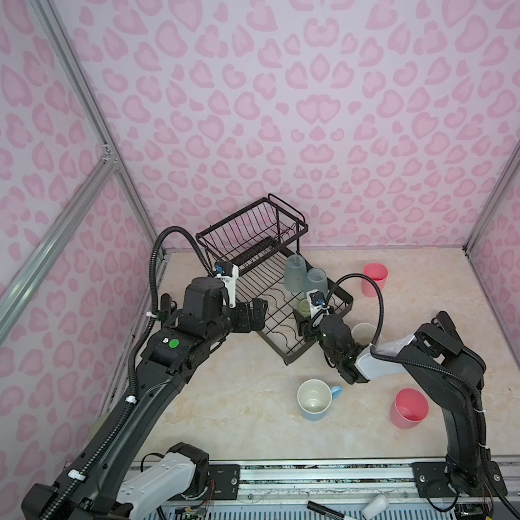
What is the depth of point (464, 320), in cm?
103.6
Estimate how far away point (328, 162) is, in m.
1.000
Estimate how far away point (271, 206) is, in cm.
103.0
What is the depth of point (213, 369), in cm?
93.4
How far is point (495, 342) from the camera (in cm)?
97.9
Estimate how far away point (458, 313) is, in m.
1.048
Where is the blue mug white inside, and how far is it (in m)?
(315, 396), 0.876 m
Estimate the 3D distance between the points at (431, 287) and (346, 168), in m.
0.497
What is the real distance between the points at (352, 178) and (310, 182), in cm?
13.4
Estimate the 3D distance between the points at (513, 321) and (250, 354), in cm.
83.9
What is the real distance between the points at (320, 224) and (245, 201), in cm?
28.0
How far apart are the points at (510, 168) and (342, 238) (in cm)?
56.9
